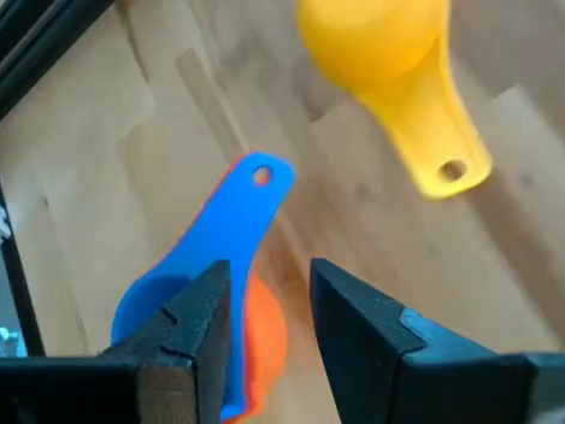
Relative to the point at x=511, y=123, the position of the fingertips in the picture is lower.
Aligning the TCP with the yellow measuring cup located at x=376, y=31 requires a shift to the right.
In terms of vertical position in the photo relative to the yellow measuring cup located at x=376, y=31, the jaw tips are further down.
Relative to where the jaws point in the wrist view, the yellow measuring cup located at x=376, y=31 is 6.8 cm up.
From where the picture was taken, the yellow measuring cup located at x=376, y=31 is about 17.3 cm away.
